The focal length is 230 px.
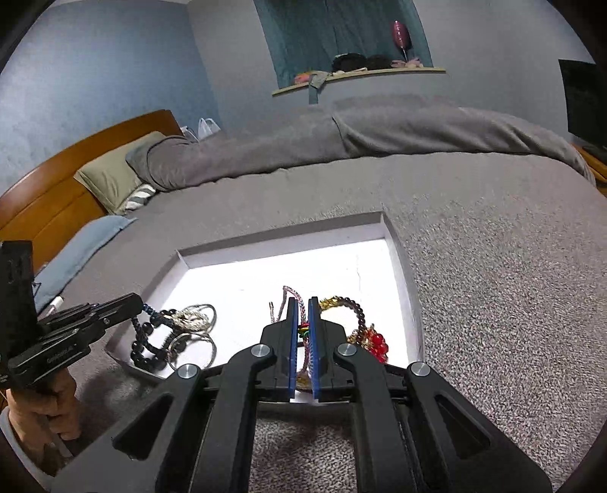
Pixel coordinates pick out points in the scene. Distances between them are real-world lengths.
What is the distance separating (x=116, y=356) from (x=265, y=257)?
224mm

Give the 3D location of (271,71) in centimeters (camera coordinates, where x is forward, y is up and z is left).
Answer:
(171.8, 165.9, 26.9)

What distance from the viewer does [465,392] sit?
0.096m

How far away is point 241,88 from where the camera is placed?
1.876 meters

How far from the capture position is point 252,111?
2.014 metres

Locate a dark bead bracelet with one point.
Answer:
[357, 311]

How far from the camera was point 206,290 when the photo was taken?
271 millimetres

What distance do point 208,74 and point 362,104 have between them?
6.392ft

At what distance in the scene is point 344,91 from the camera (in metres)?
1.711

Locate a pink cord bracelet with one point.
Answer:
(303, 311)

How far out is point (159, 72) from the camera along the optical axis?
129.3cm

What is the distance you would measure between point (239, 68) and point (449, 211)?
241.0 cm

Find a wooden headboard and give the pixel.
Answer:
[57, 178]

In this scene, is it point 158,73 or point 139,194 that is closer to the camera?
point 139,194

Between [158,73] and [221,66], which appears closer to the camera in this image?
[158,73]

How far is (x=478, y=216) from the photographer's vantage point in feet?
0.754

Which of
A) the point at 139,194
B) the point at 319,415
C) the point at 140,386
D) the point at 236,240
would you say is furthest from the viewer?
the point at 139,194

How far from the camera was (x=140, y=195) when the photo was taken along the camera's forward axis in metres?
0.921

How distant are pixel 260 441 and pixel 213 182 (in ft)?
2.690

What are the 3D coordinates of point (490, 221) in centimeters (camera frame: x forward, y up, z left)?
(21.5, 3.4, -23.3)
